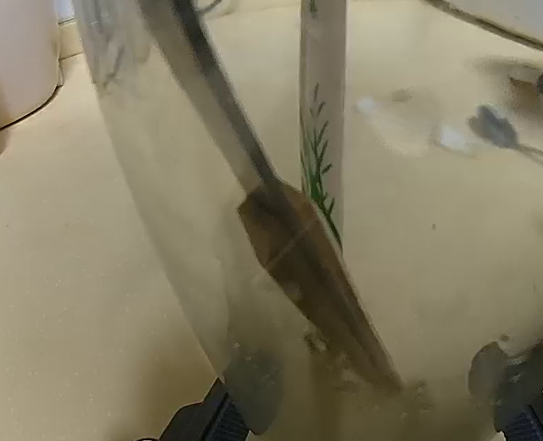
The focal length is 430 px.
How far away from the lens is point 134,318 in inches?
6.97

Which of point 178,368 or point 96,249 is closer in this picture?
point 178,368

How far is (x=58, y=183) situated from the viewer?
0.853 ft

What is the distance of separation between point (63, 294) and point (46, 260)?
31 millimetres

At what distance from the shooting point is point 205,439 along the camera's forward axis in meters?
0.082

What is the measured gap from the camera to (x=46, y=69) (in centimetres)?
35.4

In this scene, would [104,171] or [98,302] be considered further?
[104,171]

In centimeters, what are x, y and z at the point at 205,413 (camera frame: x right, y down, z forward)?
(-1.7, 4.3, 9.2)

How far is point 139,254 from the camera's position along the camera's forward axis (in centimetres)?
20.5

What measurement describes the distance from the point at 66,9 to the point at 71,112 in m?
0.191

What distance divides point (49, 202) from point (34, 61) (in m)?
0.174

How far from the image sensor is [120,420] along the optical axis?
0.142 meters

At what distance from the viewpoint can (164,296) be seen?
7.27 inches

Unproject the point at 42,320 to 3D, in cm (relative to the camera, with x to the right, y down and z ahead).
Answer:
(-11.0, 4.3, 18.0)

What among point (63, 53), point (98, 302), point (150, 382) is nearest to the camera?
point (150, 382)

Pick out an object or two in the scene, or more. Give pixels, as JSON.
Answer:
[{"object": "dark-handled utensil", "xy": [308, 260]}, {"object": "clear glass jar", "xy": [454, 129]}]

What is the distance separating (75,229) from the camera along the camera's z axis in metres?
0.225

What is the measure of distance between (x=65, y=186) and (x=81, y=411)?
15.6cm
